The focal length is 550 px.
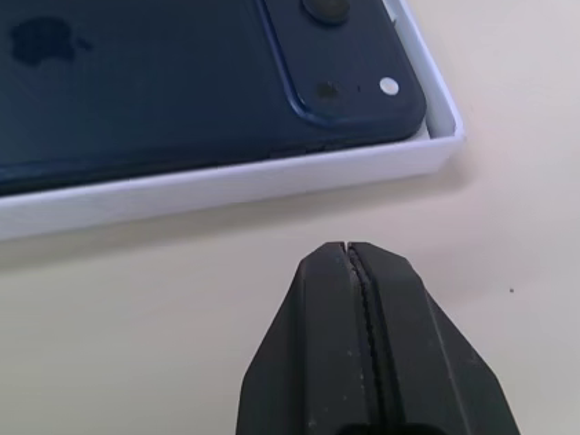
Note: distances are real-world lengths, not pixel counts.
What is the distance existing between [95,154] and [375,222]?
76 millimetres

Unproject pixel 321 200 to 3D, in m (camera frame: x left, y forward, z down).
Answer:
(-0.009, 0.154, -0.005)

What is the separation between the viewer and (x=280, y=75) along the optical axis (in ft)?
0.503

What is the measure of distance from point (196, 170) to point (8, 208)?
0.043 m

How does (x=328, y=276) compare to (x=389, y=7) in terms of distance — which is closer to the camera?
(x=328, y=276)

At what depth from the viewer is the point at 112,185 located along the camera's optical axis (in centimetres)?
12.6

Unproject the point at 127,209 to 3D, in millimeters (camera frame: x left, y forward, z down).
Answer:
(39, 133, -2)

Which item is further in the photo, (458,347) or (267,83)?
(267,83)

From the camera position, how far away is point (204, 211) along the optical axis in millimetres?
142

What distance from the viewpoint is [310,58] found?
157 millimetres

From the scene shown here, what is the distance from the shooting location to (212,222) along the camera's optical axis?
0.464 feet

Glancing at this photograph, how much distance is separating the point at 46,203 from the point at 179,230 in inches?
1.26

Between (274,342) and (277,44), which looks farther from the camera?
(277,44)

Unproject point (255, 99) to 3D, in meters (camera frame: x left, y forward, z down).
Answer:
(0.009, 0.147, -0.032)

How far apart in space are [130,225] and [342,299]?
0.079 m

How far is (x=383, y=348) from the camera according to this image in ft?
0.216

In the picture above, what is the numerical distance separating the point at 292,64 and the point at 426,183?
0.053 m

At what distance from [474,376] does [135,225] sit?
9.5 centimetres

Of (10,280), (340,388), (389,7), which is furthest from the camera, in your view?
(389,7)

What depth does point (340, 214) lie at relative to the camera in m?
0.153

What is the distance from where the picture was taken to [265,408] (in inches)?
2.48

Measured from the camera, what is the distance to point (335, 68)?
15.8 centimetres

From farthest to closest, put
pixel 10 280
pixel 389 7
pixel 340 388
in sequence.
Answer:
pixel 389 7
pixel 10 280
pixel 340 388
